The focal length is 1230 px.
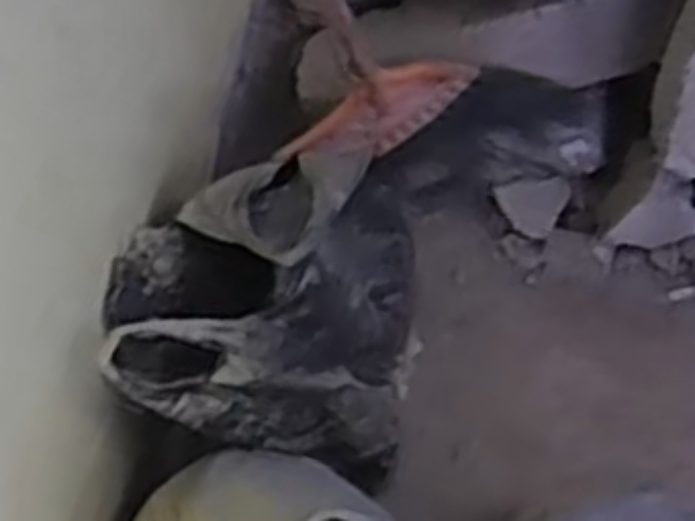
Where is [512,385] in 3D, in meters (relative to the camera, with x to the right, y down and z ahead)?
(0.155, 0.118, 1.156)

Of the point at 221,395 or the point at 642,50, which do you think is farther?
the point at 642,50

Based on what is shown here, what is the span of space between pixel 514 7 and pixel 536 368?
1.169 feet

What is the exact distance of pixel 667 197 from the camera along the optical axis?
120.6cm

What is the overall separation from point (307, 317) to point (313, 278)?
0.107 feet

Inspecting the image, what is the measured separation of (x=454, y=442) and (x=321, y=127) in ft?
1.059

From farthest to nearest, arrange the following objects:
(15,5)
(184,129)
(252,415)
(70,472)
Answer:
(184,129) > (252,415) > (70,472) > (15,5)

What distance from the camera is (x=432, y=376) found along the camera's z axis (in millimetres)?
1193

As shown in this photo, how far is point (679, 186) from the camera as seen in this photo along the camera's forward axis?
3.963 ft

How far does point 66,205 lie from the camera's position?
868 millimetres

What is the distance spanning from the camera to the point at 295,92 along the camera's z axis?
1.227m

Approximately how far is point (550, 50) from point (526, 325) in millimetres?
269

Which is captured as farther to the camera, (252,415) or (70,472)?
(252,415)

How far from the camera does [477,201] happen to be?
125.7 centimetres

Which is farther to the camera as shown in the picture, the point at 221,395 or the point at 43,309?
the point at 221,395

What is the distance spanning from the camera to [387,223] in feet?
3.629

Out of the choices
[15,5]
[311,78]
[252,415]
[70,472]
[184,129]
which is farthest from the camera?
[311,78]

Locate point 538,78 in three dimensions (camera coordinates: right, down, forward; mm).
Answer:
(188, -180, 1208)

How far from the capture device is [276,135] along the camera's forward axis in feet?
4.178

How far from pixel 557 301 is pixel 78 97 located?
511 mm

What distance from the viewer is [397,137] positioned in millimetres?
1205

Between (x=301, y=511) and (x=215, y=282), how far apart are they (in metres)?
0.310

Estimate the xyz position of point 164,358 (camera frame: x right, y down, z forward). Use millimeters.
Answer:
(-151, 82, 1047)
